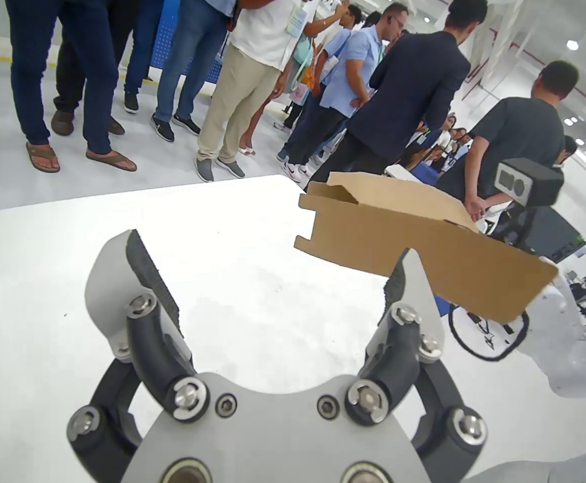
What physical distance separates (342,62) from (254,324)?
2.416 metres

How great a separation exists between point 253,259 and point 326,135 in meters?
2.344

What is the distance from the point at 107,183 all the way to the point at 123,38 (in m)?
0.848

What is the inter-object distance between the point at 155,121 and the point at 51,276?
6.778 ft

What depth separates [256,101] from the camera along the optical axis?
5.446ft

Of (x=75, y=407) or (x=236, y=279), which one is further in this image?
(x=236, y=279)

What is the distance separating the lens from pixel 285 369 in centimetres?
36.8

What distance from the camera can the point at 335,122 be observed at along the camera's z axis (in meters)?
2.320

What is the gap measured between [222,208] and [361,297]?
0.395 meters

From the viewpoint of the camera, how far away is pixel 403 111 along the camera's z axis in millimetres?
1435

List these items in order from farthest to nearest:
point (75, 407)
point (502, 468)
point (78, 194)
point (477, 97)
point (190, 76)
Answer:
point (477, 97)
point (190, 76)
point (78, 194)
point (502, 468)
point (75, 407)

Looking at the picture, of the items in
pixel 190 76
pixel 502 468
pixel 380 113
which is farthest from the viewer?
pixel 190 76

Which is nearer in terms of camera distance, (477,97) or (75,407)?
(75,407)

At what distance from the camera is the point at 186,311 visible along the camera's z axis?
342 millimetres

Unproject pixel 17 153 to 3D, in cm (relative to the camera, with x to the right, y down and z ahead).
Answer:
(-142.6, -45.7, 104.7)

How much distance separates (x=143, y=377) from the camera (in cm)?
6.1

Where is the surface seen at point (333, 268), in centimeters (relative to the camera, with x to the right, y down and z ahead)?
(10.3, 6.8, 62.1)

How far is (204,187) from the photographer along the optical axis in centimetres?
56.5

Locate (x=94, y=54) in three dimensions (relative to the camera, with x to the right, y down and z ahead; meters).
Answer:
(-0.897, -0.849, 0.947)

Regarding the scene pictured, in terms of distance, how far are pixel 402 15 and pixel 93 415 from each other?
2697mm

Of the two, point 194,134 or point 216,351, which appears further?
point 194,134

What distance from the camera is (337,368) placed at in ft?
1.383

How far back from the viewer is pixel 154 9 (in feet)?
5.000
